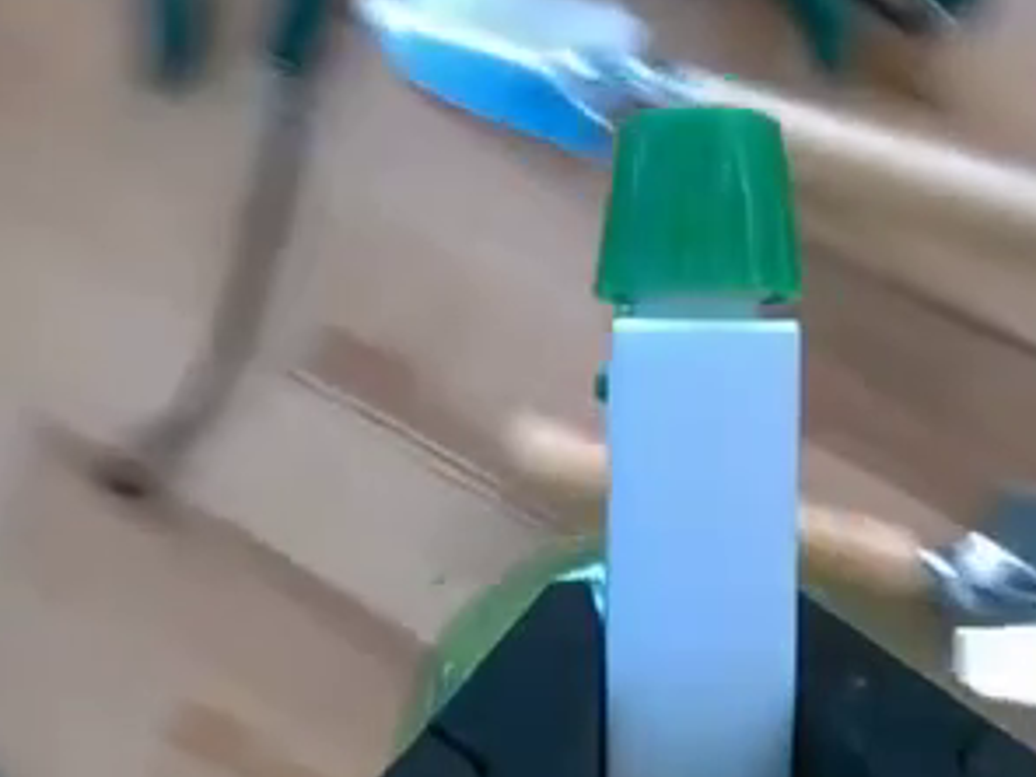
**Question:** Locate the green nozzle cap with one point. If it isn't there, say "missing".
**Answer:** (698, 204)

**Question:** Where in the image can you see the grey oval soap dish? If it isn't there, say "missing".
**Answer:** missing

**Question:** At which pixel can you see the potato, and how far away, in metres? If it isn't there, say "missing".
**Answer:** missing

